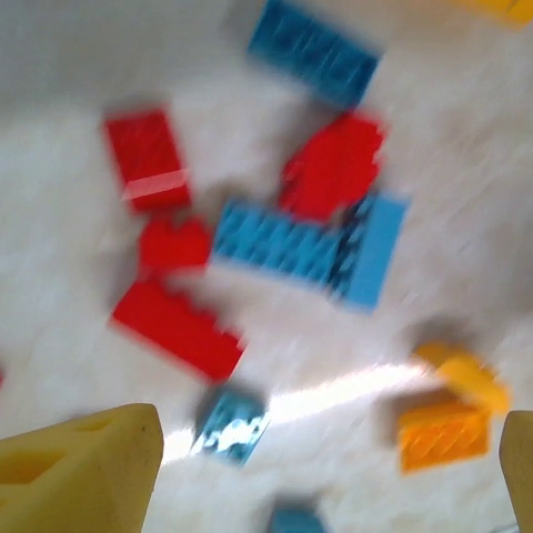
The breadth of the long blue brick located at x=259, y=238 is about 0.031 m.
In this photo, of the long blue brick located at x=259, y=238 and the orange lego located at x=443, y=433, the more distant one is the orange lego.
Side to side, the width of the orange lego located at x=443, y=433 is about 0.036 m.
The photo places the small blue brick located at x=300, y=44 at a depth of 0.217 m.
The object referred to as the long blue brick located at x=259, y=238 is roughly 0.063 m long.
